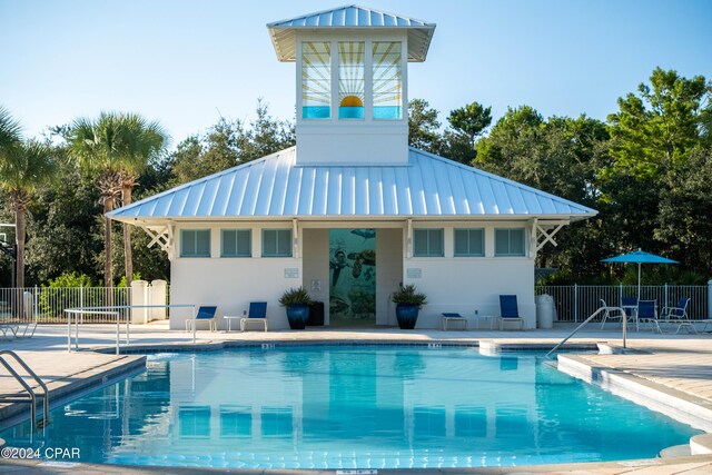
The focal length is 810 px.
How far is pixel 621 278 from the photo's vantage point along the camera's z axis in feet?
93.6

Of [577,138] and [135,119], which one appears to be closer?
[135,119]

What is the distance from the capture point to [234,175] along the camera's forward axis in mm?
22766

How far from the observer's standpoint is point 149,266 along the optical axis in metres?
32.8

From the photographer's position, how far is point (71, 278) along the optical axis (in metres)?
28.3

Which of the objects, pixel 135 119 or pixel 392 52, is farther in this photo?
pixel 135 119

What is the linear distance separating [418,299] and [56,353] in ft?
31.3

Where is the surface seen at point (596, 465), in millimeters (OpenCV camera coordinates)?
(1940, 1837, 6535)

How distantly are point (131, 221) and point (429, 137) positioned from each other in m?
23.5

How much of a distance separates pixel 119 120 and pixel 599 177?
1983 cm

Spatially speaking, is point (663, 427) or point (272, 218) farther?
point (272, 218)

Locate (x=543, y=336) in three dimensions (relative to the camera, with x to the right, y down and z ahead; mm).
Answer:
(4509, 2382, 19516)

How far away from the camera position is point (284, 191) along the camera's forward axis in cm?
2180

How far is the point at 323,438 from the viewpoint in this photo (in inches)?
356

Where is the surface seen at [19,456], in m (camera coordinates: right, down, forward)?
(-3.00, 1.96, 7.24)

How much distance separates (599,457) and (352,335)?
1186cm

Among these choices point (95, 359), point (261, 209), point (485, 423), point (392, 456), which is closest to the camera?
point (392, 456)

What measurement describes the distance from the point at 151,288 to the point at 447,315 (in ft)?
31.3

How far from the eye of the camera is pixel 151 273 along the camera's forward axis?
3288 cm

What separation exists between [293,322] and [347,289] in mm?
3180

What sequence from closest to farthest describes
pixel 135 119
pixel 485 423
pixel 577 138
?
pixel 485 423 → pixel 135 119 → pixel 577 138

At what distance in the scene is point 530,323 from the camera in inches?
865

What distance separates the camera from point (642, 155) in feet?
136
